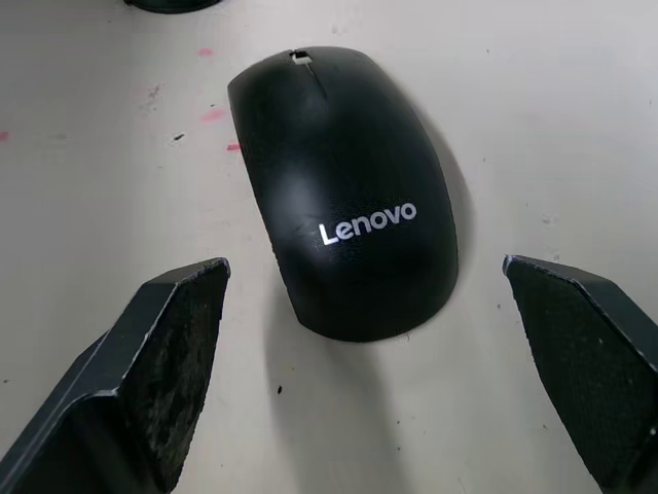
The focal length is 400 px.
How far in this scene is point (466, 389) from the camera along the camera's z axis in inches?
4.08

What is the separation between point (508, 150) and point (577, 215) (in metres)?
0.03

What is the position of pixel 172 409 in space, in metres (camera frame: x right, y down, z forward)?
(-0.026, 0.028, 0.066)

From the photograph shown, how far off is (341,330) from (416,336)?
21mm

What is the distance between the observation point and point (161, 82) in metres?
0.16

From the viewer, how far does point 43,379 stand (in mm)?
111

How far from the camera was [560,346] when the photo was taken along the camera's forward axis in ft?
0.25

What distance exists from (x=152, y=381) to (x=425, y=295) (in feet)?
0.22

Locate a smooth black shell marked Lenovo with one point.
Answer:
(350, 237)

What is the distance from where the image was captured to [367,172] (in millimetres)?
106

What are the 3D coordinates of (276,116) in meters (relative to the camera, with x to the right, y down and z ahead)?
(-0.016, -0.037, 0.117)

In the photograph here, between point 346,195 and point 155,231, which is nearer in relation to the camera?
point 346,195

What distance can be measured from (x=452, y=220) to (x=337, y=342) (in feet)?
0.15

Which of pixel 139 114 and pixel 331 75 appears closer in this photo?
pixel 331 75

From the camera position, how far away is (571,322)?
73 millimetres

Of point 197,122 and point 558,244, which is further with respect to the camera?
point 197,122

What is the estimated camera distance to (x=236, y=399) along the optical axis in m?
0.11

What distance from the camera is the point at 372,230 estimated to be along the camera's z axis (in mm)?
101
